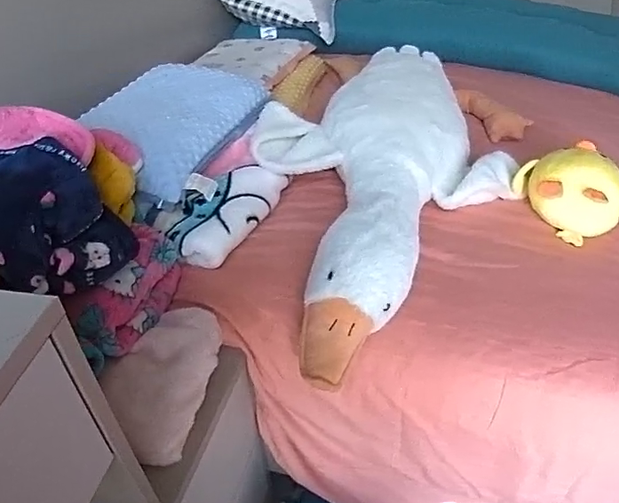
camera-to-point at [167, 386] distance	0.630 m
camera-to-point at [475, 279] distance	0.773 m
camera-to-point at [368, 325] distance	0.666 m
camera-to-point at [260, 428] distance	0.805 m
